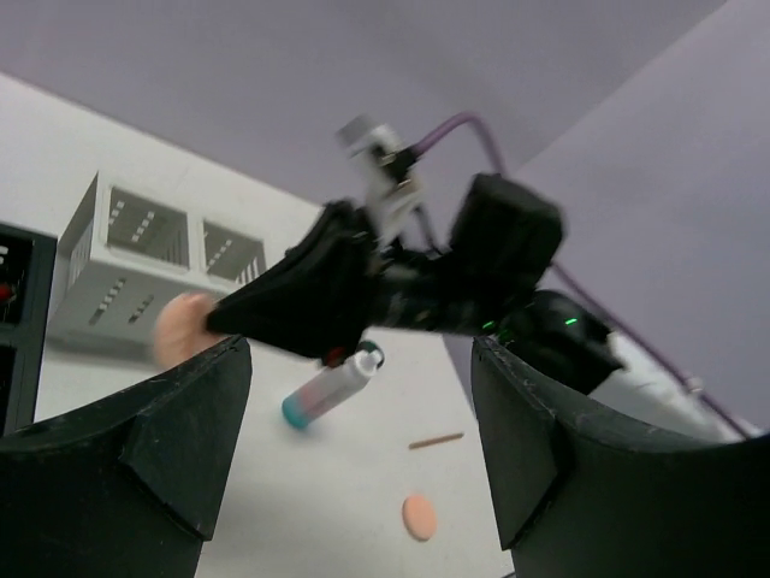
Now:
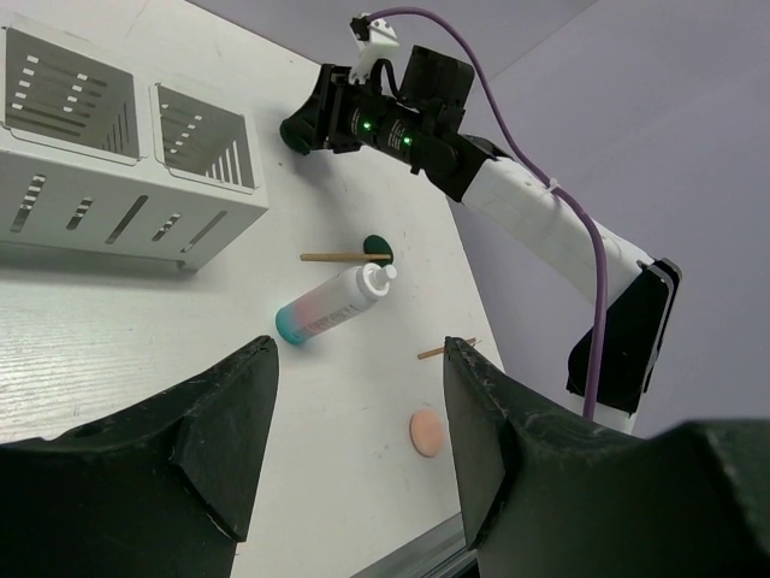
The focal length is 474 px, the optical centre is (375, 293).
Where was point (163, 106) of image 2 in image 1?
[205, 233]
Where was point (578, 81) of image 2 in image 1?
hidden
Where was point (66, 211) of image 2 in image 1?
[131, 308]
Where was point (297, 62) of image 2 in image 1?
[301, 206]
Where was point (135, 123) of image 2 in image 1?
[187, 245]
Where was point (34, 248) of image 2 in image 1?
[97, 340]
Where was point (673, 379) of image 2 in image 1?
hidden
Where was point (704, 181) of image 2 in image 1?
[643, 285]
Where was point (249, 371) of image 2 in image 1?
on the gripper
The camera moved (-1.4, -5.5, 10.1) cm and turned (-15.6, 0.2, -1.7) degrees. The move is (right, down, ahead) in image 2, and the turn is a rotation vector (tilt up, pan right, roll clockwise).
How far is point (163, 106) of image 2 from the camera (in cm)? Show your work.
In image 1: (205, 233)
Lens distortion: small
Without the rotation = (205, 233) rotated by (15.6, -0.2, 1.7) degrees = (194, 88)
Parallax in x = 194 - 163 = 31 px
Pixels from centre = 194 - 375 = -181 px
Depth = (focal length * move right - pixels from centre * move ahead) / parallax = (474 * (-1.4) - (-181) * 10.1) / 31 = (-663.6 - (-1828.1)) / 31 = 1164.5 / 31 = 37.6 cm
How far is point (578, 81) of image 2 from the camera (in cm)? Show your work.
In image 1: hidden, so can't triangulate
Depth by eye: about 79.8 cm
